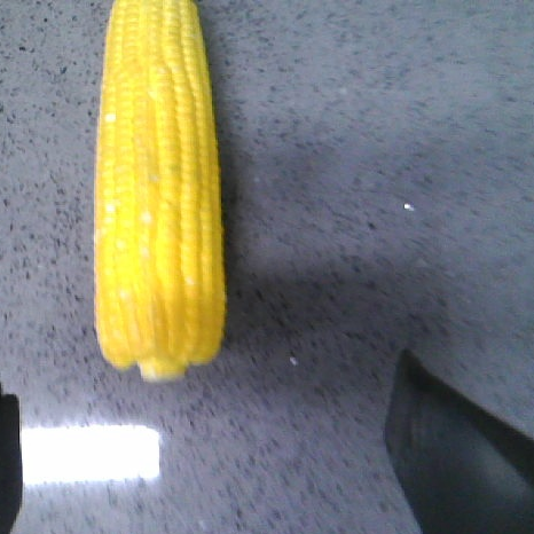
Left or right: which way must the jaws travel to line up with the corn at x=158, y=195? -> left
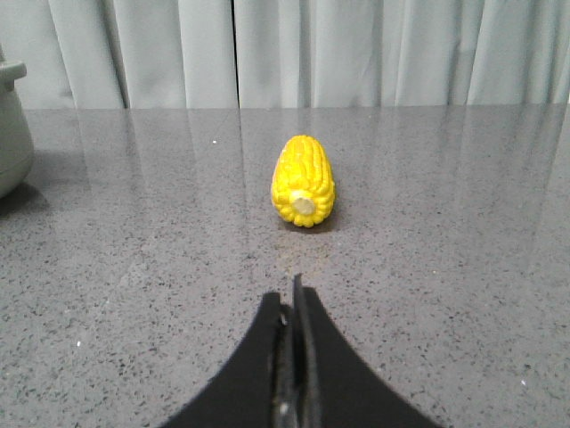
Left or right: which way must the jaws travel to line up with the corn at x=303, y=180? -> right
